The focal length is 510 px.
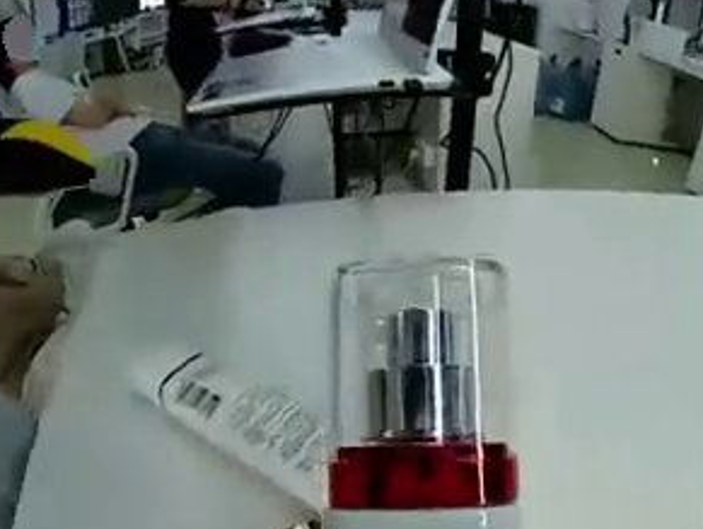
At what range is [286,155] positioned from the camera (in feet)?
5.749

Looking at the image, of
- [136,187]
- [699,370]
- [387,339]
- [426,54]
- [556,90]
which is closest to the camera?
[387,339]

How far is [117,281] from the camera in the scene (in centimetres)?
43.9

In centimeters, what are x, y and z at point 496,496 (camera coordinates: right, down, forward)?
(2.6, 4.2, 8.3)

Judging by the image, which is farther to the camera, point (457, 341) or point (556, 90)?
point (556, 90)

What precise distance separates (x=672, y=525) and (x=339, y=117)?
162.7 centimetres

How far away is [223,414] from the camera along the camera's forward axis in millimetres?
260

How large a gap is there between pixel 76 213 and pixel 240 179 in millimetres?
526

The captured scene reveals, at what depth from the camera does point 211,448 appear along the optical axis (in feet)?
0.898

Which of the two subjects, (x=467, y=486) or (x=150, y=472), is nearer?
(x=467, y=486)

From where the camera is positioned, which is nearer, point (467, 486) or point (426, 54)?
point (467, 486)

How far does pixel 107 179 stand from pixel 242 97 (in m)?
1.065

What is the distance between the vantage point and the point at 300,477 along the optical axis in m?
0.233

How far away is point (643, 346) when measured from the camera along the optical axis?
12.99 inches

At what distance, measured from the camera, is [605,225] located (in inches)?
19.63

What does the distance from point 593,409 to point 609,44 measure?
356.9 cm

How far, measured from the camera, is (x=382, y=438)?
9.2cm

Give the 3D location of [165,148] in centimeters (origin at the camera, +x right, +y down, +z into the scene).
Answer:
(-54.5, -35.5, 140.0)

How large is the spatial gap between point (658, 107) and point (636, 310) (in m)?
3.391

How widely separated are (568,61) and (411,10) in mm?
3603

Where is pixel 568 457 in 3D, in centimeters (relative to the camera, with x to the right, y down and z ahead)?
(12.2, 10.7, 25.2)

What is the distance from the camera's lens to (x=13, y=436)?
0.901 ft

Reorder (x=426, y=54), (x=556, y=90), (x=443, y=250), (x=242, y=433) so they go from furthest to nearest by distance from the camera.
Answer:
(x=556, y=90)
(x=426, y=54)
(x=443, y=250)
(x=242, y=433)
